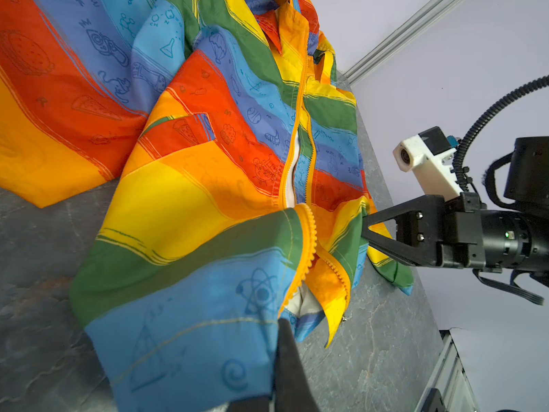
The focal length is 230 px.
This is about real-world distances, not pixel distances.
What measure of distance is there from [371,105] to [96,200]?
0.748m

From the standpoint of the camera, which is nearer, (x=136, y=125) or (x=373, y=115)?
(x=136, y=125)

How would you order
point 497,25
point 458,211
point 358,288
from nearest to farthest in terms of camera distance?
point 458,211 → point 358,288 → point 497,25

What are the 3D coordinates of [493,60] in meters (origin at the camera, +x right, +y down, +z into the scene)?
(0.497, -0.309, 0.538)

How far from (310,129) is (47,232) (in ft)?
1.097

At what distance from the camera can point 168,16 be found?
0.659 ft

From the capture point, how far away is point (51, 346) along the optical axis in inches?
4.80

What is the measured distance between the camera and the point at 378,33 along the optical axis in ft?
2.133

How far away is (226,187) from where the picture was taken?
0.675 ft

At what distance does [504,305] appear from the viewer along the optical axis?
52.9 centimetres

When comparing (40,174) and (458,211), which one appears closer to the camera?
(40,174)

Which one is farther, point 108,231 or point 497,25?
point 497,25

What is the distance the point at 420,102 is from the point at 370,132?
0.138 m

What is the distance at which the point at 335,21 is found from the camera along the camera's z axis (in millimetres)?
580

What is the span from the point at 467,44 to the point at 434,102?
134mm

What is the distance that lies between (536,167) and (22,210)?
0.399 m

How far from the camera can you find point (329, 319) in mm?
196

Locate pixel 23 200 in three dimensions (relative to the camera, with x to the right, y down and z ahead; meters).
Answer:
(-0.149, -0.003, 0.132)

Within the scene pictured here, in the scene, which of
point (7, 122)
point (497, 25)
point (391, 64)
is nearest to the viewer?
point (7, 122)

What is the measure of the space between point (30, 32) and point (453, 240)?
1.209 feet

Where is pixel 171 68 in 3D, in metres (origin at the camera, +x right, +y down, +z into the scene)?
(-0.092, -0.116, 0.202)

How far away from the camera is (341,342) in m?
0.291

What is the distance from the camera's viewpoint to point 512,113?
20.33 inches
